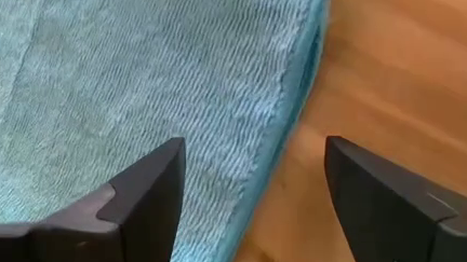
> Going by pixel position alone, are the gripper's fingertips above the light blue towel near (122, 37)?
No.
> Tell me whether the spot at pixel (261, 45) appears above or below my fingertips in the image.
Above.
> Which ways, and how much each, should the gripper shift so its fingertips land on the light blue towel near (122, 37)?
0.057 meters left, then 0.023 meters up, then 0.061 meters forward.
